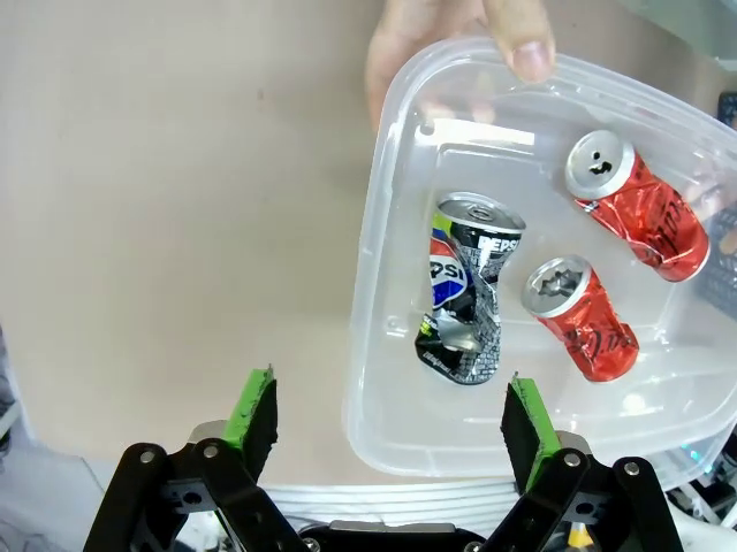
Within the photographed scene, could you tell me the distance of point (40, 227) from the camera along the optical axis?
1.070 ft

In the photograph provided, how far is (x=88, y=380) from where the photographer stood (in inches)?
15.22

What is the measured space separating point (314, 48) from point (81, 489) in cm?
216.0

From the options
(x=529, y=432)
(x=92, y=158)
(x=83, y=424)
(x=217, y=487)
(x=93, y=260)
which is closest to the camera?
(x=217, y=487)

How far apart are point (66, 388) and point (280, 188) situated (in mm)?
347

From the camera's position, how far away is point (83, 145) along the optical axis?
30.9 cm

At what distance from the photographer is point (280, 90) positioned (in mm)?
319

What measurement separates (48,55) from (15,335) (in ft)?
1.018

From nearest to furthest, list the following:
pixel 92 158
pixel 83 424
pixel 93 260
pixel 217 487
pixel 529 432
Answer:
pixel 217 487 < pixel 529 432 < pixel 92 158 < pixel 93 260 < pixel 83 424

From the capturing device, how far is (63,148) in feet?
1.005

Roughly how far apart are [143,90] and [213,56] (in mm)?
70

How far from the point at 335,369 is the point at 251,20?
33.7cm

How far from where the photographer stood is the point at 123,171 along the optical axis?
1.060ft

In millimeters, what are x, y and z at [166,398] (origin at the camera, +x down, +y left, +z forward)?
(126, 218, 403)

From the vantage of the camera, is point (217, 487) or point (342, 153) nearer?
point (217, 487)

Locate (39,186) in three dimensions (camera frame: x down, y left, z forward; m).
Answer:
(-0.094, 0.324, 0.313)

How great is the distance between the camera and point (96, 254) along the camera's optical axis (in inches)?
13.53

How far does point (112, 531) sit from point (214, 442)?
4.0 cm

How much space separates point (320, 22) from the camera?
0.303 metres

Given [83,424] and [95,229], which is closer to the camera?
[95,229]

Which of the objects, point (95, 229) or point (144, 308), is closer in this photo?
point (95, 229)

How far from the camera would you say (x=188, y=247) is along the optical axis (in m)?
0.354

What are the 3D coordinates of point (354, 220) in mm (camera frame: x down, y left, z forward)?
(-54, 13, 364)
